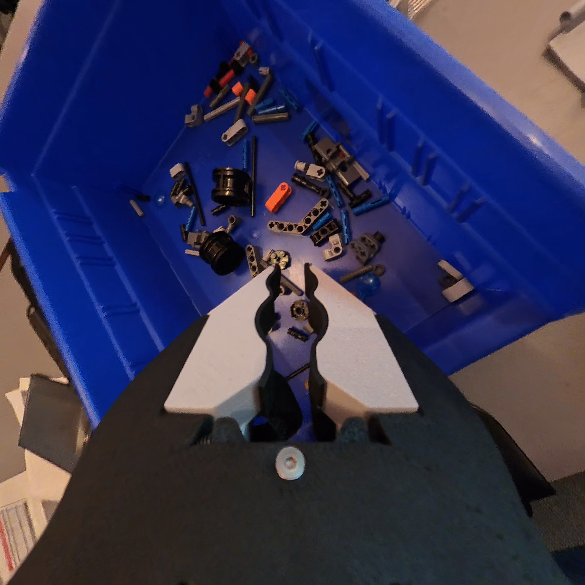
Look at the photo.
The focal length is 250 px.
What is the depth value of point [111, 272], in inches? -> 7.7 in
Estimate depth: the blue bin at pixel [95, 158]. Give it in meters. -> 0.213 m
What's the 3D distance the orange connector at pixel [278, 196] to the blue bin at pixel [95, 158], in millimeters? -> 168 mm
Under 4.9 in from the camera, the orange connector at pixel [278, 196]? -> no
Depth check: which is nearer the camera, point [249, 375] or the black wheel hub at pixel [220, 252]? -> point [249, 375]
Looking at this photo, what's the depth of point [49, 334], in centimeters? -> 28.3 cm
